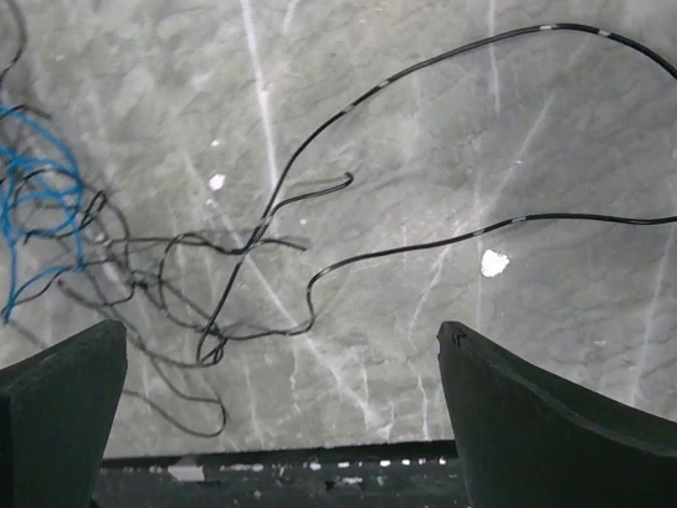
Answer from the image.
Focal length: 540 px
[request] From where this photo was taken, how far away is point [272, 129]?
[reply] 190 mm
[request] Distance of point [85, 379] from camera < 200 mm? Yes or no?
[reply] yes
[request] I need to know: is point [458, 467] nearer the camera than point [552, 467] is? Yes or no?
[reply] no
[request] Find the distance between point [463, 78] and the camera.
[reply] 160 mm
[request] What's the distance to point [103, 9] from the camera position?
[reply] 192 mm
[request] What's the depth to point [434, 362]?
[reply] 210 mm
